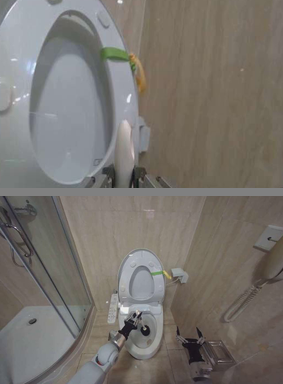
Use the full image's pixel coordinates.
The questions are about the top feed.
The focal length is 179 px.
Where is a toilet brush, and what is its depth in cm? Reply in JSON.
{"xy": [125, 155], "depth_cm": 17.4}
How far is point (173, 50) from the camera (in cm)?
80.7
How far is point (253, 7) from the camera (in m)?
0.573
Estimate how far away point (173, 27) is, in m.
0.819
